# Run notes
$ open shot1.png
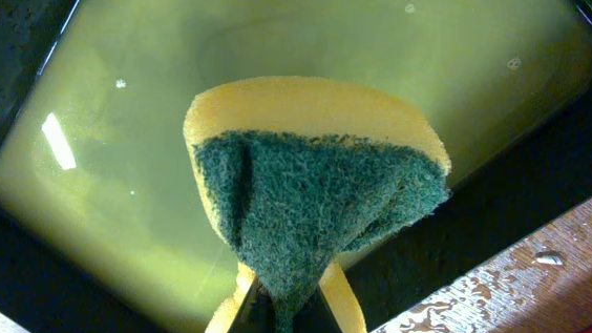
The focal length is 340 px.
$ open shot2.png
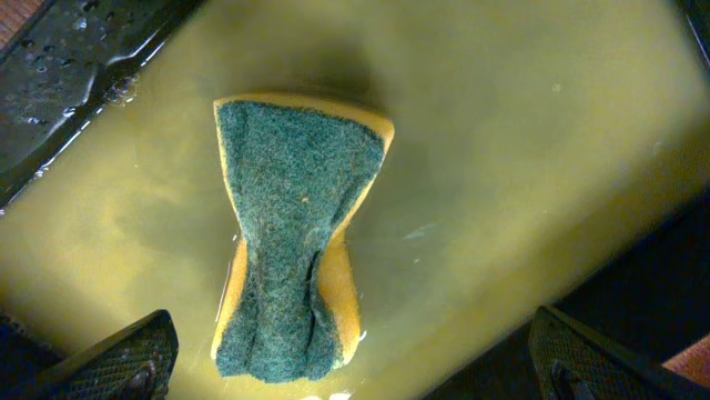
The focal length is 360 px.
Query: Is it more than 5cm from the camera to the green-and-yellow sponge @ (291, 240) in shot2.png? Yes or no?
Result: yes
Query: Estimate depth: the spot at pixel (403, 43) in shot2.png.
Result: roughly 12.1cm
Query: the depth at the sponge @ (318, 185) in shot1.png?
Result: roughly 6.5cm
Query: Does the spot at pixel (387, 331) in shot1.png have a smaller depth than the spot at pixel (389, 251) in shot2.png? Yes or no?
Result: no
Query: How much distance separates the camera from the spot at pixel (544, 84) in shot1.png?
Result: roughly 13.3cm
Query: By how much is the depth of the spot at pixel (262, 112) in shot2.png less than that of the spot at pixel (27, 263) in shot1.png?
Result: 8.6cm
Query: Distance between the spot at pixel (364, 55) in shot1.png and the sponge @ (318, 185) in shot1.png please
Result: roughly 9.0cm
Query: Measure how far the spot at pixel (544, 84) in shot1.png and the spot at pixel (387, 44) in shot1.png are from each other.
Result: roughly 6.2cm
